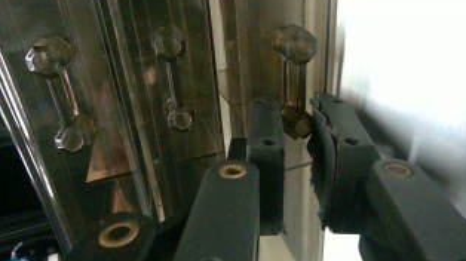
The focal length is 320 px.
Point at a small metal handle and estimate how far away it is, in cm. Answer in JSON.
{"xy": [49, 54], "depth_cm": 7.9}
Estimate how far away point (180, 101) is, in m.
0.097
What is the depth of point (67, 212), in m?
0.100
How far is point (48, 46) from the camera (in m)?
0.079
